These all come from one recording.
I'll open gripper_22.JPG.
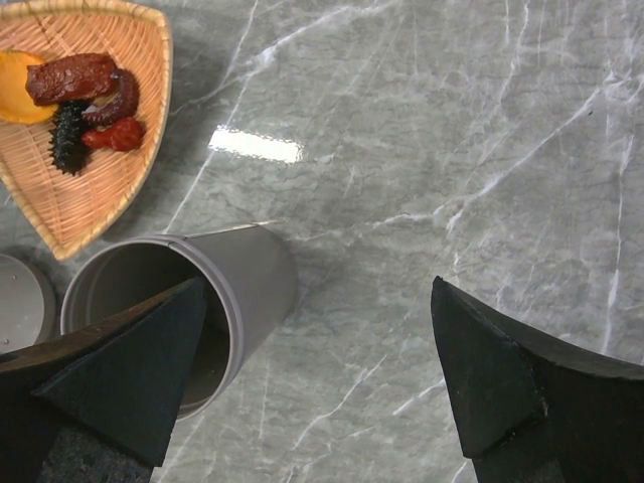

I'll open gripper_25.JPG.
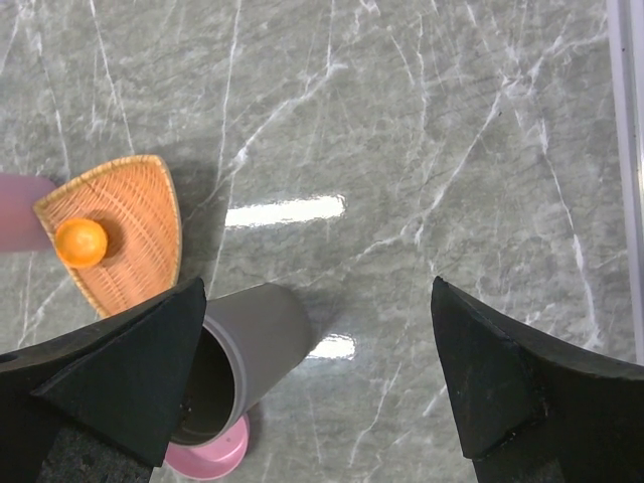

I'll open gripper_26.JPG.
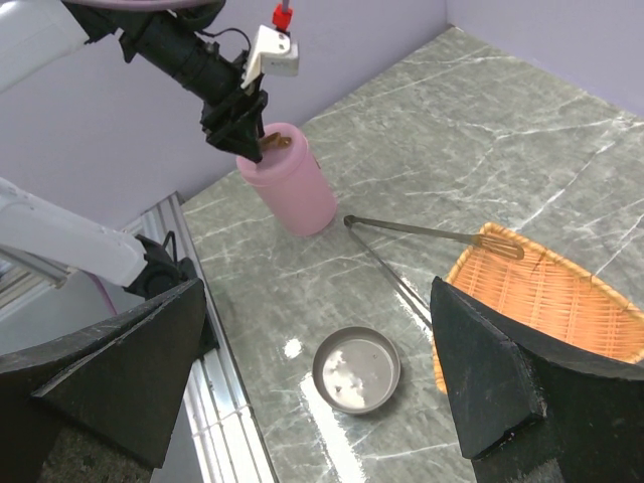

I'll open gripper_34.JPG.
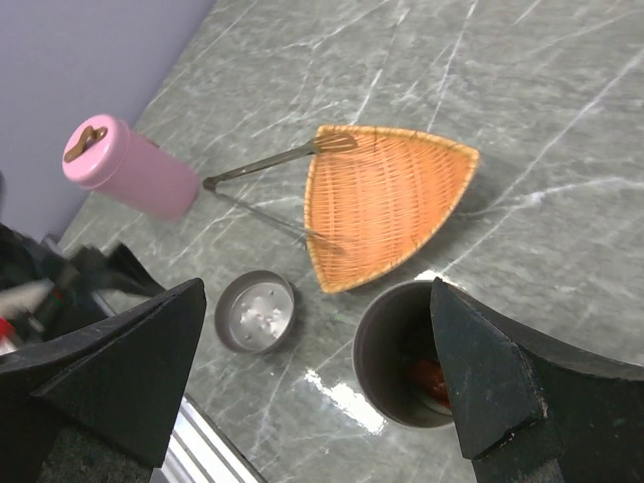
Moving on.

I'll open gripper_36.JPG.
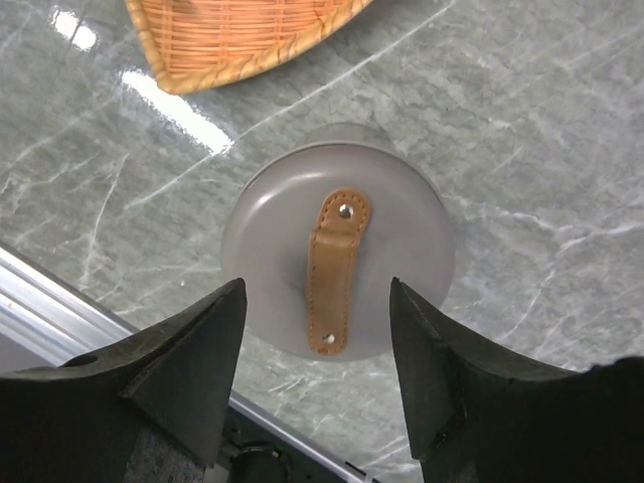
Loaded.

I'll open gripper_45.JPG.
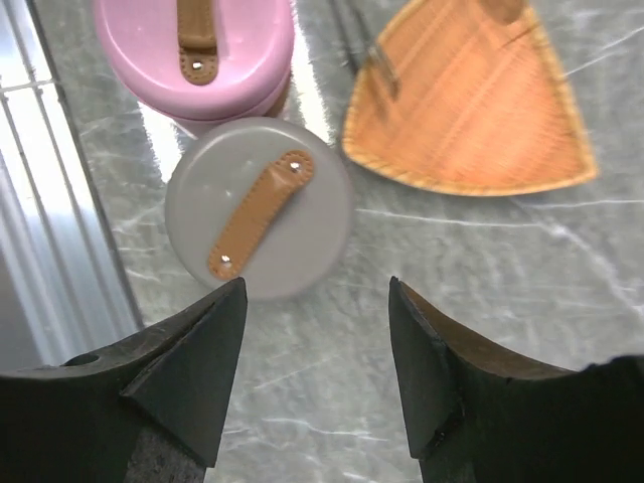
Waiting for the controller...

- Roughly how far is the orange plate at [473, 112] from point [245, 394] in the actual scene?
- 360 mm
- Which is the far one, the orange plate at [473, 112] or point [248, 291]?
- The orange plate at [473, 112]
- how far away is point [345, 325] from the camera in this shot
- 398 mm
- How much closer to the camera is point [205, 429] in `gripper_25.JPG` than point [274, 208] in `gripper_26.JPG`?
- 309 mm
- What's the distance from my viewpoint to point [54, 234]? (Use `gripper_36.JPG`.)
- 360 mm
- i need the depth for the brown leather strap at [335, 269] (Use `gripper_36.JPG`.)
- 158 mm
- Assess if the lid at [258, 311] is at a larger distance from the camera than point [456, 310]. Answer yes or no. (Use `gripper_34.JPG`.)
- Yes
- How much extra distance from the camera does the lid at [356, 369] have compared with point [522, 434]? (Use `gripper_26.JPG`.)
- 441 mm
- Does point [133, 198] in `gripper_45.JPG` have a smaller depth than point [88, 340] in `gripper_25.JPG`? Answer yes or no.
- No
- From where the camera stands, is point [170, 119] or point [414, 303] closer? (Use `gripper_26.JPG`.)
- Point [414, 303]
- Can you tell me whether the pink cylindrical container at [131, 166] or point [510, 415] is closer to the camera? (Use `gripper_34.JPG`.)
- Point [510, 415]
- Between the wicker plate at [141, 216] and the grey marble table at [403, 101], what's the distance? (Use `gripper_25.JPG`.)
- 337 mm
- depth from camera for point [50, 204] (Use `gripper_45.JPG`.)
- 358 mm
